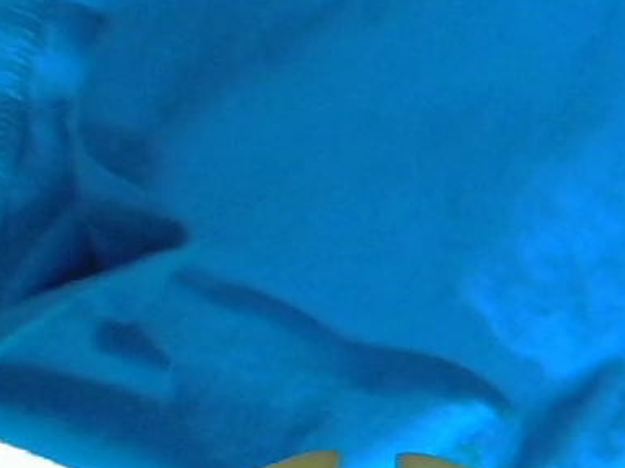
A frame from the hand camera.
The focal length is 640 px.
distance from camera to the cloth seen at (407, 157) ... 20.6 centimetres
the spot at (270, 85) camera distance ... 18.8 centimetres
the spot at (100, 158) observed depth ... 17.5 centimetres
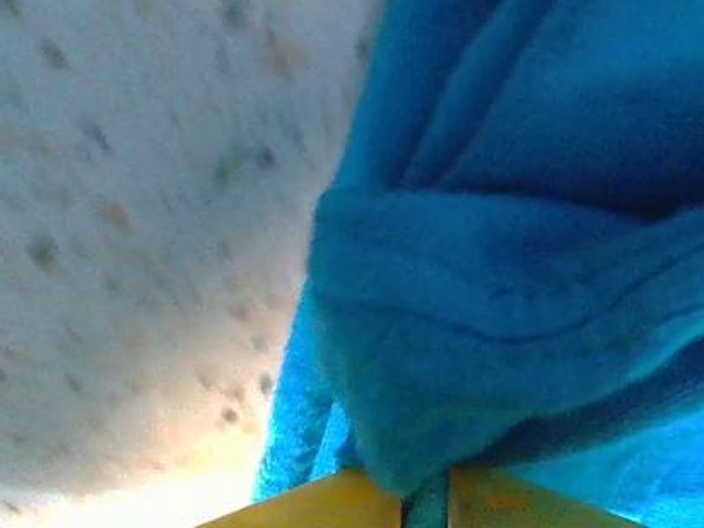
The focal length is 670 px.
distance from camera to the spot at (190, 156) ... 7.2 centimetres
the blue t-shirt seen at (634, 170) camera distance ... 8.0 centimetres
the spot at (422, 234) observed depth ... 7.4 centimetres
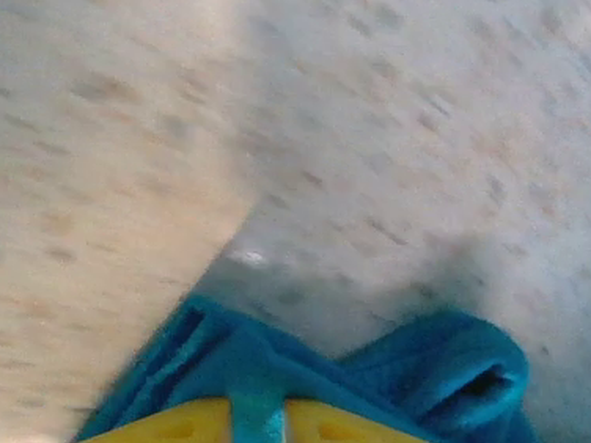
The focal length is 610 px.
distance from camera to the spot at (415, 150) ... 9.8 centimetres
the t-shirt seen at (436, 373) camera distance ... 11.5 centimetres
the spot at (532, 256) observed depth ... 12.3 centimetres
